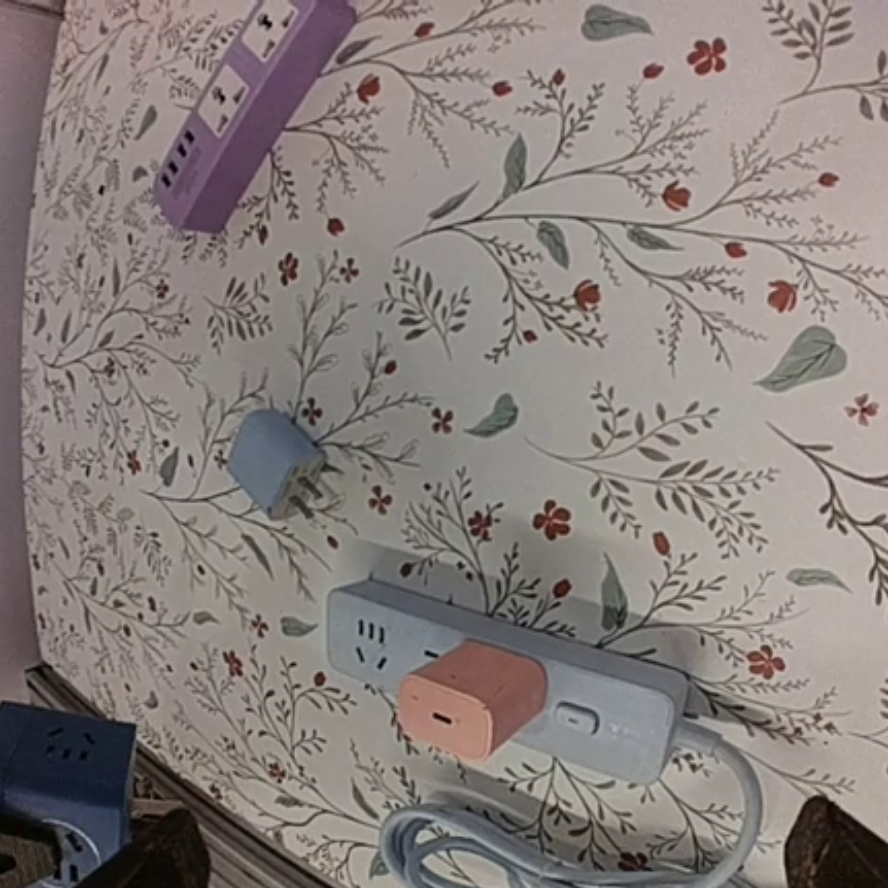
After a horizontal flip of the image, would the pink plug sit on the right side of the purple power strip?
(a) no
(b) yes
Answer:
(a) no
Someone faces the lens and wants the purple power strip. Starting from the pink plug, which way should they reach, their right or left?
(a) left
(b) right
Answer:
(b) right
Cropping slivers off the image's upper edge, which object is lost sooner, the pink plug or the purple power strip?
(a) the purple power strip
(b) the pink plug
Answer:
(a) the purple power strip
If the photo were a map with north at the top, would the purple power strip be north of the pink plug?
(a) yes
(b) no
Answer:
(a) yes
